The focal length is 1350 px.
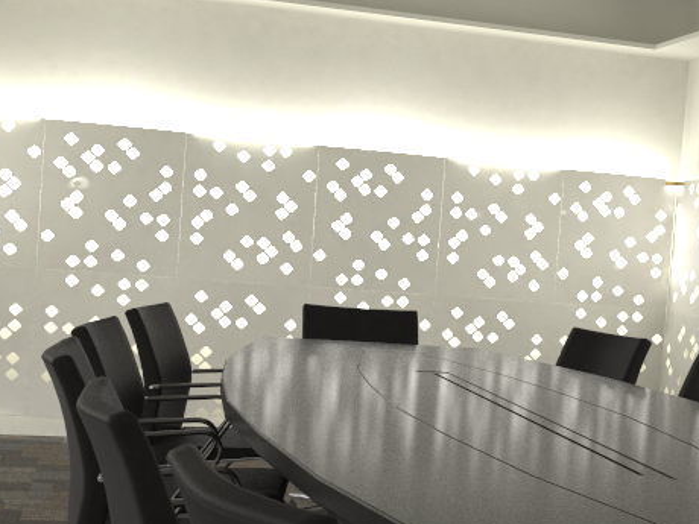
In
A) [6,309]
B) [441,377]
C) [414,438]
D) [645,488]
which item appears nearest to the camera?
[645,488]

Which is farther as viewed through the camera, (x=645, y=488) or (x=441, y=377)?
(x=441, y=377)

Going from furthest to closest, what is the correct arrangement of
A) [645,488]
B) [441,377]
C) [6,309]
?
[6,309]
[441,377]
[645,488]

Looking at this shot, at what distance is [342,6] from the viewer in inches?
244

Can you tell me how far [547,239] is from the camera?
6.48m

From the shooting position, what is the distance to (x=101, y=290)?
6.28 metres

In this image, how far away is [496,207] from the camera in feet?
21.6

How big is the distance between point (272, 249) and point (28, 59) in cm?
135

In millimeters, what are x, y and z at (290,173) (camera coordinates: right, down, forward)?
(-261, -402, 6275)

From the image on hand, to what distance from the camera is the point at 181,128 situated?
6.32 m

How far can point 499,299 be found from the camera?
21.1ft

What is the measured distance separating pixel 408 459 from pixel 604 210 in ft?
15.4

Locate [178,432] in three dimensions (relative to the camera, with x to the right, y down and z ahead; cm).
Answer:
(-36, 36, 294)

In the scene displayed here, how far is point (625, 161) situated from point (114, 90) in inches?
97.3

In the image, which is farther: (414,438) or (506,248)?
(506,248)

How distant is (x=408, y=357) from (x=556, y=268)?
2591 mm

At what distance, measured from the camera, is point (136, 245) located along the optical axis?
6175 millimetres

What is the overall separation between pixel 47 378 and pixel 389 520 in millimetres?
4762

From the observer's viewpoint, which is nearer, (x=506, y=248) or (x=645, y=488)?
(x=645, y=488)

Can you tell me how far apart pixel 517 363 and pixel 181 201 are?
2.51 m

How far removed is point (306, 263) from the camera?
6.29 m

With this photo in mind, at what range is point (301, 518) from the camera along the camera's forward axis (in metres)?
1.23

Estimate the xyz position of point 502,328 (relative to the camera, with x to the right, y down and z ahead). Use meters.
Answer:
(0.73, 0.32, 6.44)
